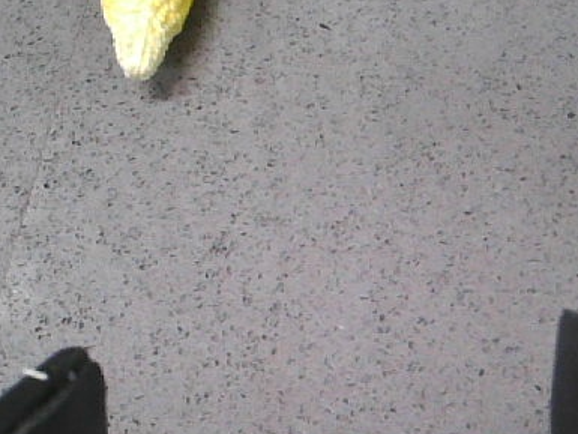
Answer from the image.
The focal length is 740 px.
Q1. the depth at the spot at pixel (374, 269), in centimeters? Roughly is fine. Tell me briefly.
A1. The distance between the lens and the spot at pixel (374, 269) is 29 cm.

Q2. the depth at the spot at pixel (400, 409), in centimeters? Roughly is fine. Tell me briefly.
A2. The distance between the lens and the spot at pixel (400, 409) is 26 cm.

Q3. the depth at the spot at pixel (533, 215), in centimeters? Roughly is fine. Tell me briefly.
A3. The distance between the lens and the spot at pixel (533, 215) is 30 cm.

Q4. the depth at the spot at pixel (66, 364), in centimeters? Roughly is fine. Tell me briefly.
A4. The distance between the lens and the spot at pixel (66, 364) is 11 cm.

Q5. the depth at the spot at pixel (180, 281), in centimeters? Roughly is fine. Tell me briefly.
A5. The distance between the lens and the spot at pixel (180, 281) is 30 cm.

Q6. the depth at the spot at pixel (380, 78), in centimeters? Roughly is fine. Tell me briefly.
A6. The distance between the lens and the spot at pixel (380, 78) is 34 cm.

